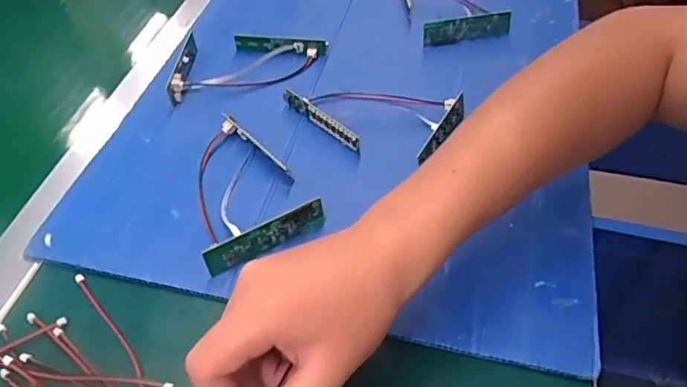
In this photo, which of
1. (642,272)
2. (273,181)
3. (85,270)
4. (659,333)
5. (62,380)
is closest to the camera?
(62,380)

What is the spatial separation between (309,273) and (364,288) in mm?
26

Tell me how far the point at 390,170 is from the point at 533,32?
0.714 ft

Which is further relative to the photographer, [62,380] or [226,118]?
[226,118]

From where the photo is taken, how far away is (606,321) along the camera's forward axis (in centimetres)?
71.9

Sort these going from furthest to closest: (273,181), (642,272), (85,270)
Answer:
1. (642,272)
2. (273,181)
3. (85,270)

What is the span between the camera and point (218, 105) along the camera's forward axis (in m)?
0.454

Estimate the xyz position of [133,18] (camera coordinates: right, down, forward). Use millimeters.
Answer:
(-437, -364, 1180)

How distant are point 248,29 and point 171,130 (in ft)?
1.010

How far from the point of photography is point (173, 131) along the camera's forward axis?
44.2cm

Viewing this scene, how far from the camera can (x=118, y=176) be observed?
0.414m

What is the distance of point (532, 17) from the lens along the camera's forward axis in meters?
0.545

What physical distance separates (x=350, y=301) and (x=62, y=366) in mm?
183

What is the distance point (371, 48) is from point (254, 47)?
0.455 feet

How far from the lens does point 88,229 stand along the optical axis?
0.383 m

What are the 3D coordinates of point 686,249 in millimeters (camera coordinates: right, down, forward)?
(357, 58, 590)

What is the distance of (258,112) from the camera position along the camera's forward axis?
0.455m

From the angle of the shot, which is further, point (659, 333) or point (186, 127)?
point (659, 333)

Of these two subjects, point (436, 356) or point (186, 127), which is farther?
point (186, 127)

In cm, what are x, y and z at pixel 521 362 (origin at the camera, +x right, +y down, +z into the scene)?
(10.0, 9.4, 31.8)

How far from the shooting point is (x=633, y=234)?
1.951 feet

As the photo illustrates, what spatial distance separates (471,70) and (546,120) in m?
0.220

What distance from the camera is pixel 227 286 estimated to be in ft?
1.168
